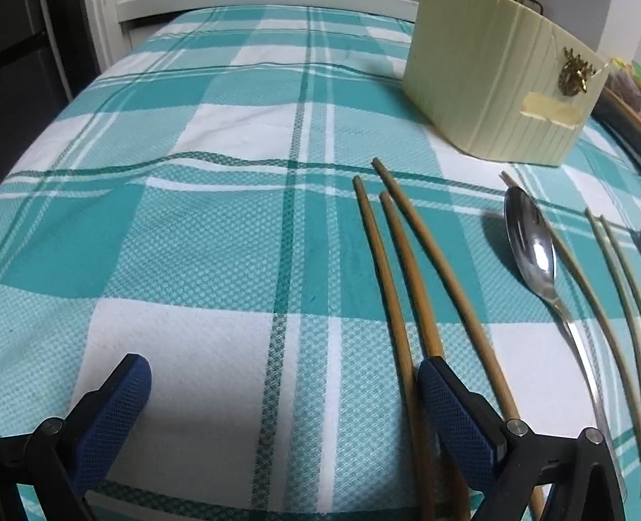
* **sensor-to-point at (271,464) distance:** 9 cm.
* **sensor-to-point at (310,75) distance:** 26 cm.
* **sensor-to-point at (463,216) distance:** 17 cm.
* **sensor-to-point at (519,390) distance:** 11 cm.
